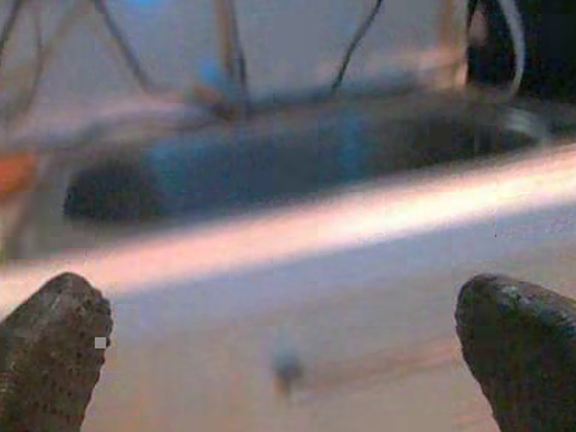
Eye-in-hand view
- the spot at pixel column 9, row 21 camera range: 709 millimeters.
- the spot at pixel column 497, row 282 camera range: 96 millimeters.
- the spot at pixel column 268, row 279 camera range: 342 millimeters.
- the spot at pixel column 494, row 403 camera range: 92 millimeters.
- the spot at pixel column 236, row 21 camera range: 812 millimeters.
